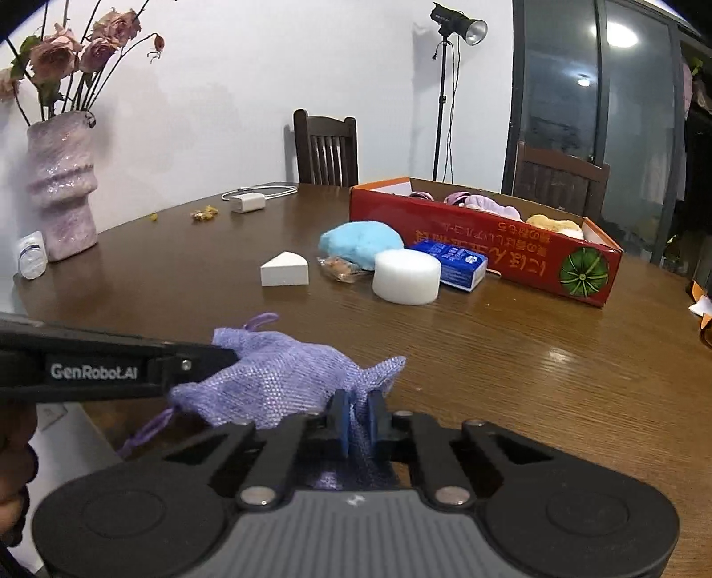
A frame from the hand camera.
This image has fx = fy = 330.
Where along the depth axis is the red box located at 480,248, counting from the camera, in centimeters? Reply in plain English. The depth is 33.7 centimetres.
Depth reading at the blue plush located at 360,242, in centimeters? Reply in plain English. Depth: 32.4 centimetres.
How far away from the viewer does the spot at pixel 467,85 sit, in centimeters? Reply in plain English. 150.9 centimetres, roughly.
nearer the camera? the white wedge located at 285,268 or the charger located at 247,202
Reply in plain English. The white wedge is nearer the lens.
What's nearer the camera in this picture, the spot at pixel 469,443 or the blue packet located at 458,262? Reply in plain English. It's the spot at pixel 469,443.
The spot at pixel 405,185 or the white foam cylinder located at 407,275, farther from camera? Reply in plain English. Farther: the spot at pixel 405,185
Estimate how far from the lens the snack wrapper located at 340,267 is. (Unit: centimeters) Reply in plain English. Close to 30.8 centimetres.
